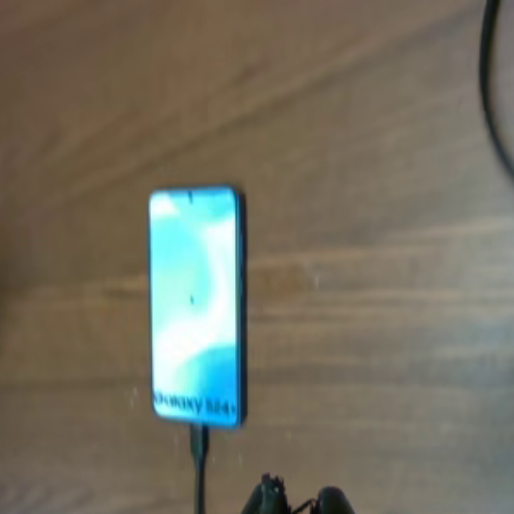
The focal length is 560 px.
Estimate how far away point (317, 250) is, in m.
0.344
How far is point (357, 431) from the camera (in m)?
0.341
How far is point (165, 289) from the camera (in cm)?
38.5
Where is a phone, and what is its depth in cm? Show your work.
Position in the image: (198, 218)
Edges: (195, 187), (198, 423)
Apparent span = √((198 - 195)² + (423 - 187)²) = 236 px
Real span ≈ 15.7 cm
Depth = focal length · real span / apparent span = 560 · 15.7 / 236 = 37.3 cm
